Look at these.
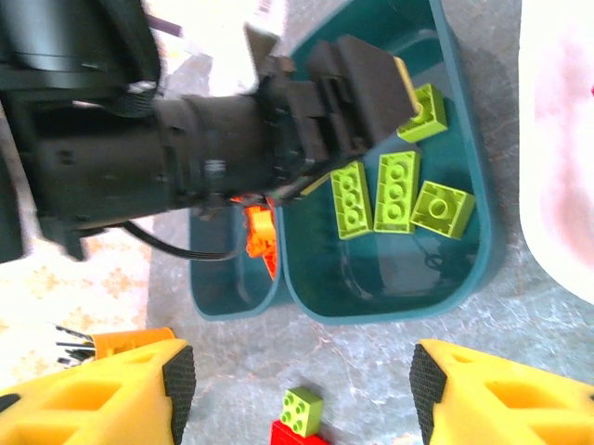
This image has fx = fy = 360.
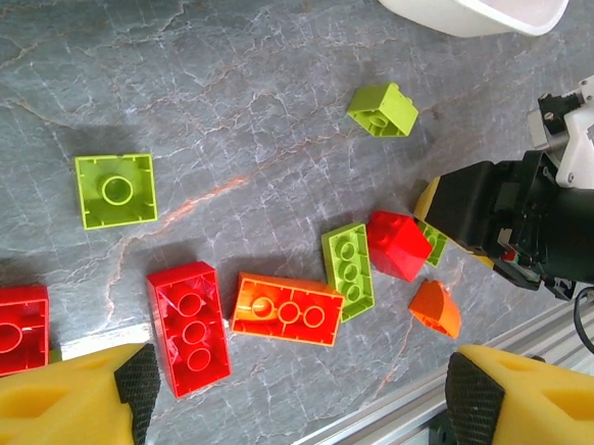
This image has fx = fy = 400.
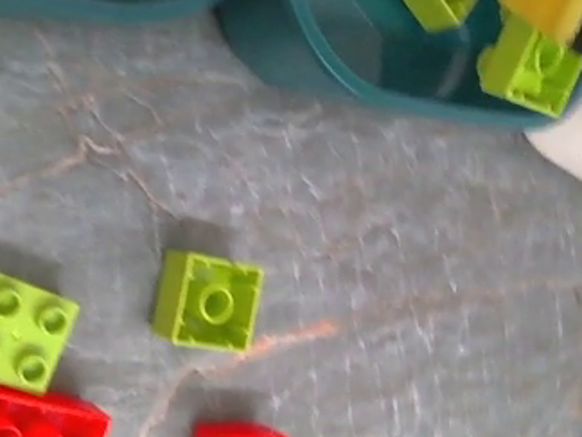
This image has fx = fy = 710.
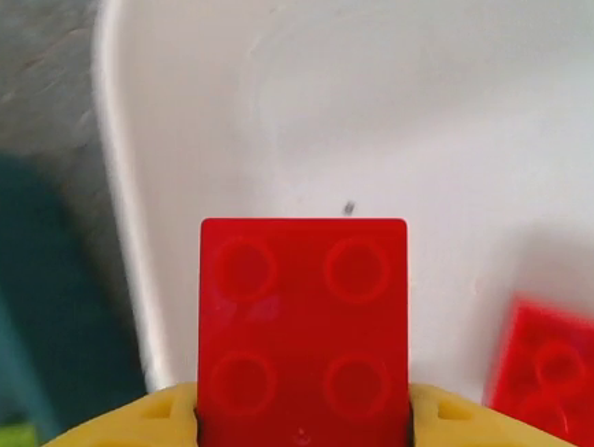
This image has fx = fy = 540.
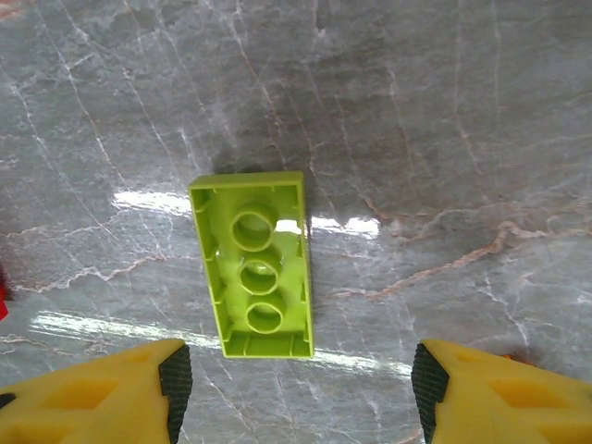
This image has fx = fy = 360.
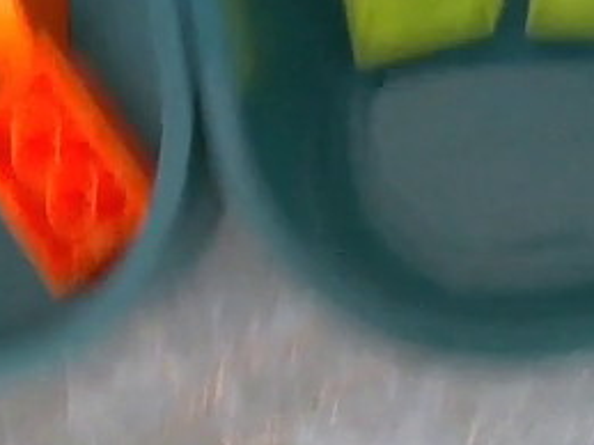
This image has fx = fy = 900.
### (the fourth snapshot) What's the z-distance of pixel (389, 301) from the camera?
Around 3.0 inches.

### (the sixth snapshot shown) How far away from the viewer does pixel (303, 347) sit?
8.8 inches or so.

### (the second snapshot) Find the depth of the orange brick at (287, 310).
Around 9.4 inches.

